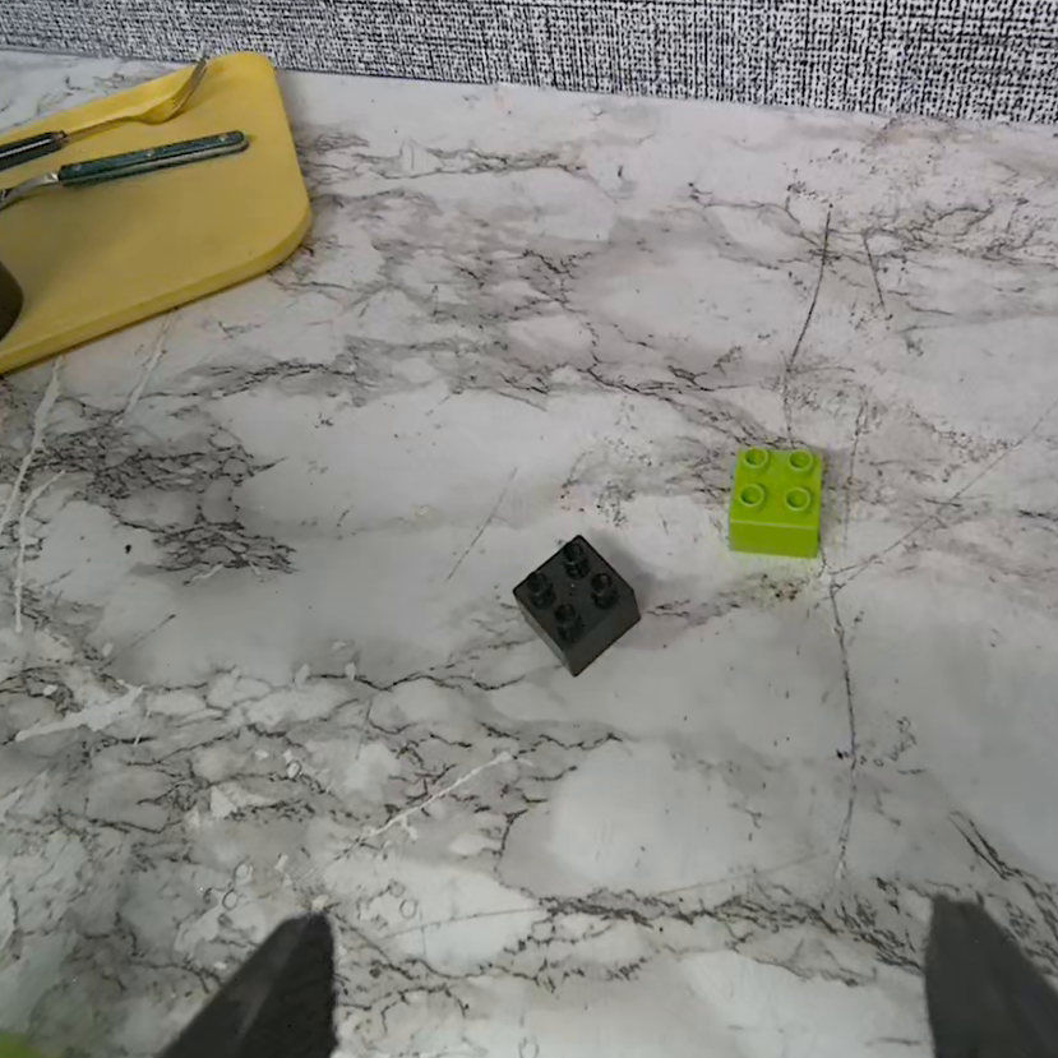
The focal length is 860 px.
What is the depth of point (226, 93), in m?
0.564
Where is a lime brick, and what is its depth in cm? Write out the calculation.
Position in the image: (776, 481)
Opposite edges: (772, 554), (779, 449)
Apparent size = sqrt((779 - 772)^2 + (554 - 449)^2) = 105 px
Actual size: about 3.6 cm
Depth = focal length * actual size / apparent size = 860 * 3.6 / 105 = 29.5 cm
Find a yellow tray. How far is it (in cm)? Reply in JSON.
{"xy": [112, 253], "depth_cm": 49.1}
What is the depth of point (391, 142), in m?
0.517
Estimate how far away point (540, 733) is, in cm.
29.4
